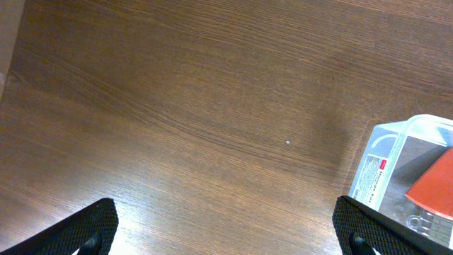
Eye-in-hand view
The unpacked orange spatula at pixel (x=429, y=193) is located 0.356 m from the end effector's fingertips.
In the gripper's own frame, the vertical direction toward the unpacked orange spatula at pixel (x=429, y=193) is down.
